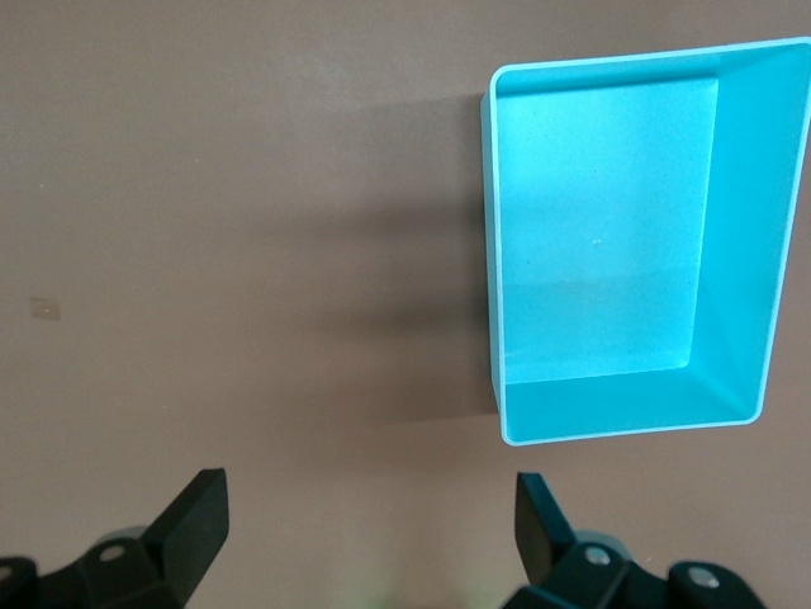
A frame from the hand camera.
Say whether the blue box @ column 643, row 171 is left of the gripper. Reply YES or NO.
NO
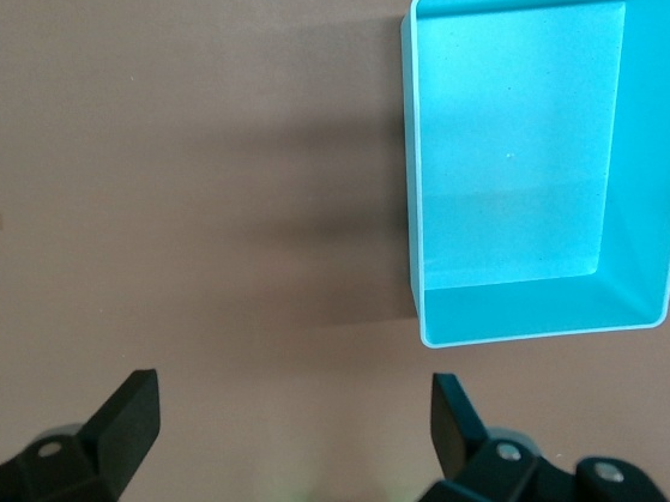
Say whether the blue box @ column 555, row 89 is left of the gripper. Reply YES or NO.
NO
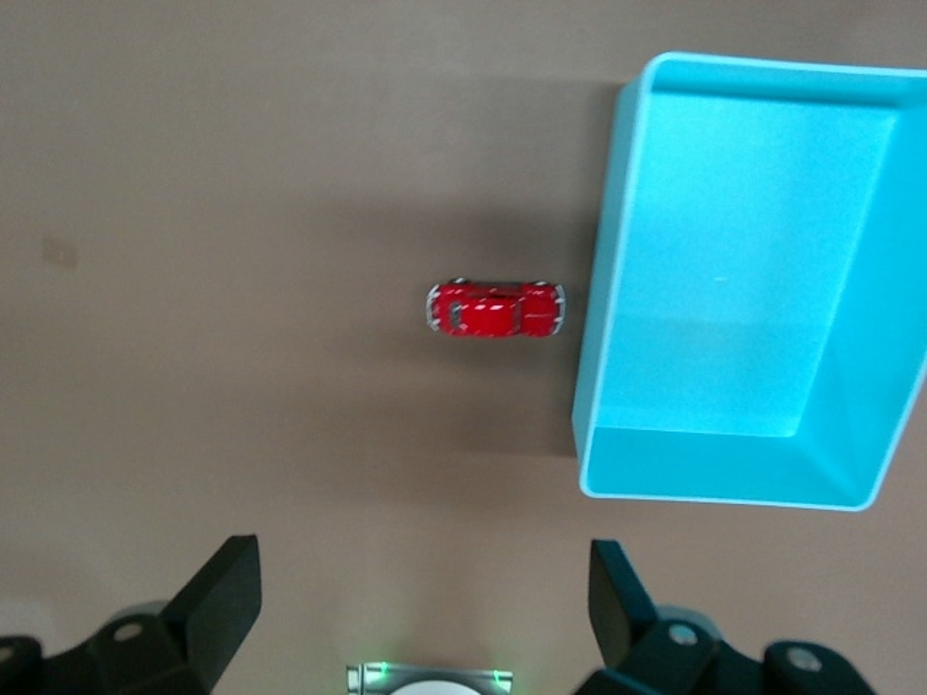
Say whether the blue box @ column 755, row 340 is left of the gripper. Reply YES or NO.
NO
